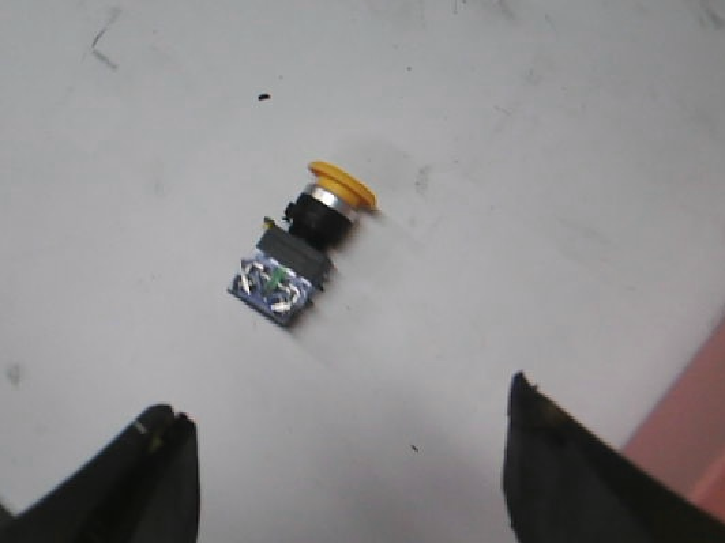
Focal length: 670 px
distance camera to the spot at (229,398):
12.7 in
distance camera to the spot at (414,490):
12.5 in
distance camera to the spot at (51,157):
13.3 in
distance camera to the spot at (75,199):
13.2 in
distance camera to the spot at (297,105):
13.6 in
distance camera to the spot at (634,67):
13.6 in
